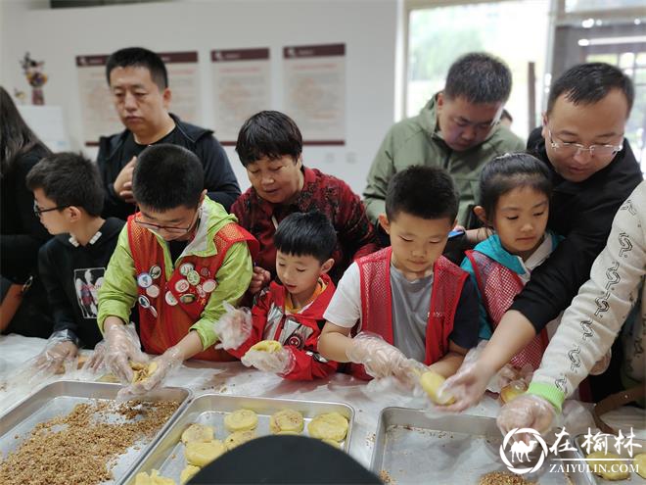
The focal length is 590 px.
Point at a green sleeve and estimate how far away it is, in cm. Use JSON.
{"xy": [118, 283], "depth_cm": 143.7}
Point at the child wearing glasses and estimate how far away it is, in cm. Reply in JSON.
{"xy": [172, 267], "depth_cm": 140.5}
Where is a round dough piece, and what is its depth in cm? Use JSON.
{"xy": [204, 452], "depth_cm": 116.7}
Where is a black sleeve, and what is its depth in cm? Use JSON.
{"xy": [56, 290], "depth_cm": 161.9}
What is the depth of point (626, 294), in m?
1.15
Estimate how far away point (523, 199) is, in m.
1.21
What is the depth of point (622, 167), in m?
1.24
